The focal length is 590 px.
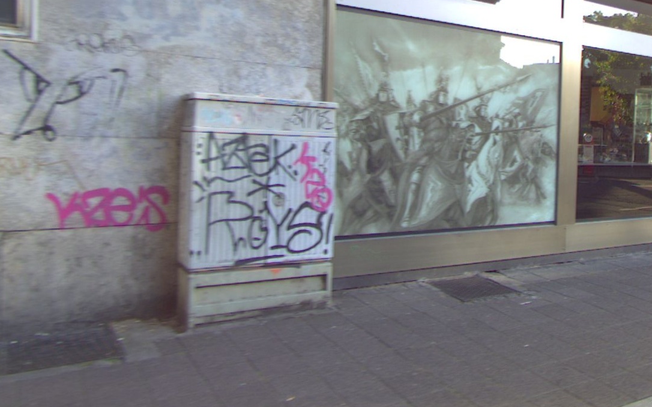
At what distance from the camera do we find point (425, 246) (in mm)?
5761

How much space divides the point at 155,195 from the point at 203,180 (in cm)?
45

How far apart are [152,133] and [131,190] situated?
1.37 ft

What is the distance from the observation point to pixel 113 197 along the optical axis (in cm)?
440

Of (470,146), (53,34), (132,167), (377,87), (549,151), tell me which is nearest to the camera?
(53,34)

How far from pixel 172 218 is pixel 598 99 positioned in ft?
37.0

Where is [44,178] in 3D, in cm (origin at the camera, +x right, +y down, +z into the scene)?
(-184, -17, 420)

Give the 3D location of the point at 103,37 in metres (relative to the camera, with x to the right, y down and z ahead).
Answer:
(-1.52, -1.11, 4.25)

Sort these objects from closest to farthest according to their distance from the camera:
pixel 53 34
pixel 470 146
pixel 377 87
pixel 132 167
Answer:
pixel 53 34 → pixel 132 167 → pixel 377 87 → pixel 470 146

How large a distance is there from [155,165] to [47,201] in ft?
2.34

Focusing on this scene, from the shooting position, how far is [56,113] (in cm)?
420

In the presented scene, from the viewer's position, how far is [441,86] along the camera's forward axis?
5.59 m

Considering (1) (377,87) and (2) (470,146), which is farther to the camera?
(2) (470,146)

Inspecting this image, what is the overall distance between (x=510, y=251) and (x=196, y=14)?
151 inches

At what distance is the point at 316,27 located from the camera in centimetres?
486

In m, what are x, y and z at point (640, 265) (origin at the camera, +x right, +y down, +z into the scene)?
(3.49, 0.68, 6.25)

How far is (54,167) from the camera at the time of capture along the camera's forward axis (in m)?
4.21

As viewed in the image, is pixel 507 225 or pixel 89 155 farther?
pixel 507 225

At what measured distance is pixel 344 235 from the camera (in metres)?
5.10

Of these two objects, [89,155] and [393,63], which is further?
[393,63]

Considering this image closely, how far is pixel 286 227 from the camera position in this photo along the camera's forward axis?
15.1 ft

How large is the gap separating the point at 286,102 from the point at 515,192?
2.89 metres

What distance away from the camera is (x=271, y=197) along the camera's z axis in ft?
15.0
